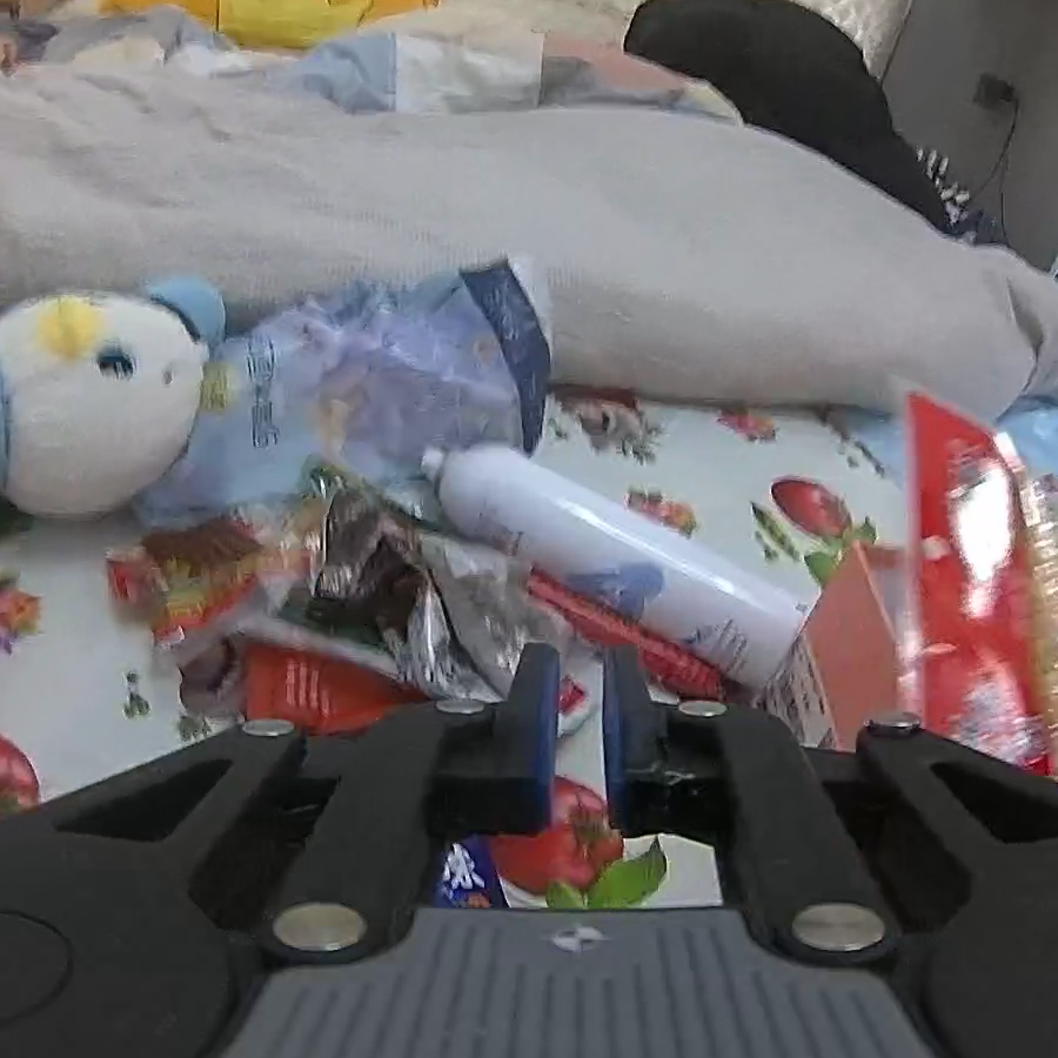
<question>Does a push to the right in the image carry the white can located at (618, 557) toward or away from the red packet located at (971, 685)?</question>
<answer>toward</answer>
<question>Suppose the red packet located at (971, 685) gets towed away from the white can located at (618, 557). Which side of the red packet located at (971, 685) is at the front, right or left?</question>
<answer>right</answer>
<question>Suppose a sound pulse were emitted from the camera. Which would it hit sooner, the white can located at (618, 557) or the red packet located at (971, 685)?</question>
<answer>the red packet</answer>
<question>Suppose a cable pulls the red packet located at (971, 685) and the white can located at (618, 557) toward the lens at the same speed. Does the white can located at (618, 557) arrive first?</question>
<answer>no</answer>
